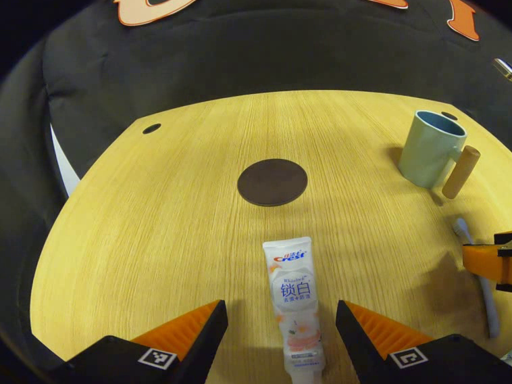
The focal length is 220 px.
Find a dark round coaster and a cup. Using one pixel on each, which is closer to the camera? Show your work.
Dark round coaster: at (273, 180), depth ~ 28.6 cm
Cup: at (435, 148), depth ~ 19.5 cm
Comparison: 19.5 < 28.6
Closer to the camera: cup
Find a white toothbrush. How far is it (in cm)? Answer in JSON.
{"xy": [459, 226], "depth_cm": 19.5}
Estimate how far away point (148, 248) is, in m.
0.228
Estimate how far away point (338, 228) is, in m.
0.227
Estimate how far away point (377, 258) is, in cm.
19.8
